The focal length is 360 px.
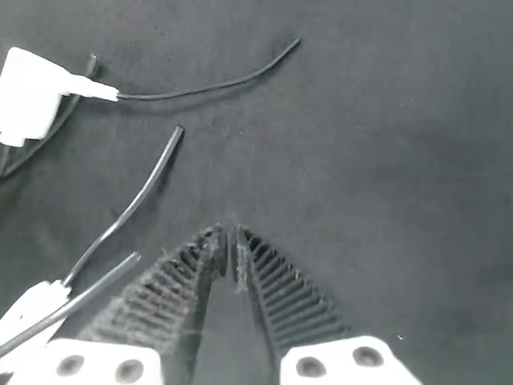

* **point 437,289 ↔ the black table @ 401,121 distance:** 0.12 m
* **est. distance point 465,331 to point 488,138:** 0.13 m
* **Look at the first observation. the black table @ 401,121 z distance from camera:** 0.24 m
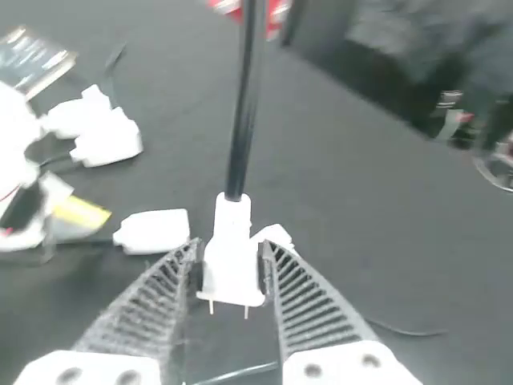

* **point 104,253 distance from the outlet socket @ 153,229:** 0.04 m
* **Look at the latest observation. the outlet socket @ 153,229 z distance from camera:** 0.31 m
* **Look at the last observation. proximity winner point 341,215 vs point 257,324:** Point 257,324
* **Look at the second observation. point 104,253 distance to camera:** 0.30 m
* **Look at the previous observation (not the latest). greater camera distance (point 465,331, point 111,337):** Point 465,331
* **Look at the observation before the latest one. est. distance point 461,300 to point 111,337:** 0.25 m
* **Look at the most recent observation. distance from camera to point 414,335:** 0.31 m
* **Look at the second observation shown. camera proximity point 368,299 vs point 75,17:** Point 368,299
